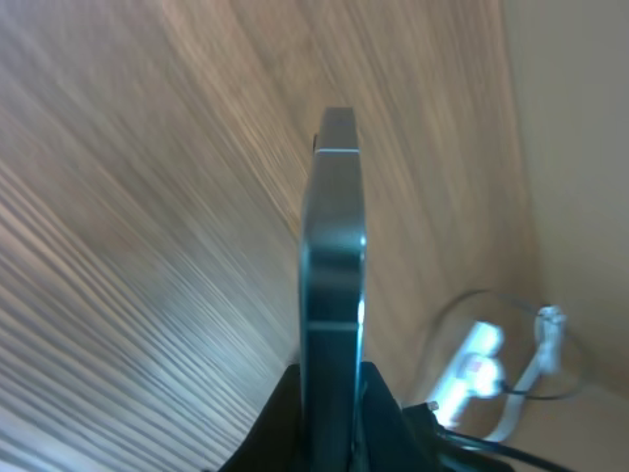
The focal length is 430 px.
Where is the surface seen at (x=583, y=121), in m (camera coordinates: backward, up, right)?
(-0.530, 0.148, 0.347)

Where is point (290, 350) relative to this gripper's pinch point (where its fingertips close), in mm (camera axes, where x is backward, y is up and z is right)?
(-305, -74, -25)

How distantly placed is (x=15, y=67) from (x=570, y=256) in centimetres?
78.5

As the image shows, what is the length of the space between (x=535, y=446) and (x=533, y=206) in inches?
21.62

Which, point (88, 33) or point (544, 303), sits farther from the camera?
point (544, 303)

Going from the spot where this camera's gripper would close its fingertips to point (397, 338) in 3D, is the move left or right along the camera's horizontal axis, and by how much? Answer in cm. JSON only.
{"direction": "right", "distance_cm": 10.0}

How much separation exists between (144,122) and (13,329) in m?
0.14

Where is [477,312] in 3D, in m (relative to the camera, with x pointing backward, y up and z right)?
(-0.652, -0.120, 0.255)

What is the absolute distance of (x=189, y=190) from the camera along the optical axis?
300 millimetres

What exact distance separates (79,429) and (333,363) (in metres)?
0.30

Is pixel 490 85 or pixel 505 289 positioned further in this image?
pixel 505 289

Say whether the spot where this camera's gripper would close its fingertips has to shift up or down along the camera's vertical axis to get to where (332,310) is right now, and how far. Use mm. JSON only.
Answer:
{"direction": "up", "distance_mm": 24}

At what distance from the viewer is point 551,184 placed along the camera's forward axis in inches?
25.03

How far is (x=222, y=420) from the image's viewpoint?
0.37 meters

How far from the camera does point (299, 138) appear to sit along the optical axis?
35.3 cm

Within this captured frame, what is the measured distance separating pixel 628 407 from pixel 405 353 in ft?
2.18

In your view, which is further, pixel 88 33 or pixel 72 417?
pixel 72 417

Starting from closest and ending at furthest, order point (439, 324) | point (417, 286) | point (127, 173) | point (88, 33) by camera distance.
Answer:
point (88, 33), point (127, 173), point (417, 286), point (439, 324)

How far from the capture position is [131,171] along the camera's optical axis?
0.27 meters

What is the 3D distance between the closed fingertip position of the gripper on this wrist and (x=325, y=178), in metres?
0.05

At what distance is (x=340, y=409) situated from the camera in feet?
0.22

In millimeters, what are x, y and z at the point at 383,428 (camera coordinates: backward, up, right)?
(-64, -29, 11)

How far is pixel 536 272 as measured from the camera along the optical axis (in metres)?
0.78

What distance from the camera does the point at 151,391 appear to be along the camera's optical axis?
316 millimetres

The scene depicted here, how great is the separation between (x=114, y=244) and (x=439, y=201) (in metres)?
0.37

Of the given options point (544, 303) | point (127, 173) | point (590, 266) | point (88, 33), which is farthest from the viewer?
point (544, 303)

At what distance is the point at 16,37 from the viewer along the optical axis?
0.721 feet
